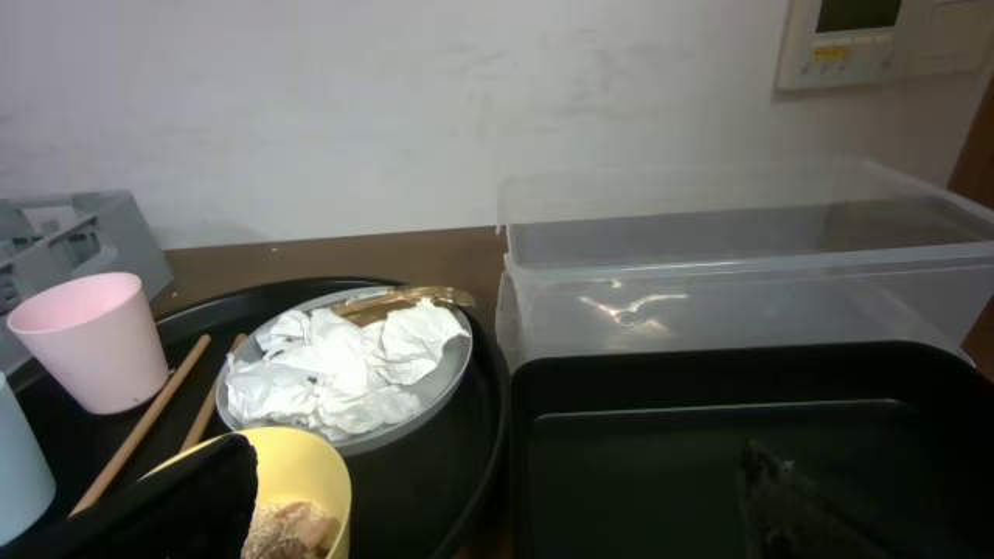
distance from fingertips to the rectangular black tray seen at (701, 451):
25.0 cm.
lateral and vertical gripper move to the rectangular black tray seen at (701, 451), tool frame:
Right by 12.4 cm, down by 14.8 cm.
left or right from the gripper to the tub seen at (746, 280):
Right.
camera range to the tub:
29.6 cm.
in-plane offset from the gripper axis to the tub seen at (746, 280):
Right by 14.8 cm, down by 5.3 cm.
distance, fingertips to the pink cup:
35.0 cm.
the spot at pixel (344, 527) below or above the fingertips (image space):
Below.
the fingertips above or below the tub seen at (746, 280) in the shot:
Below.
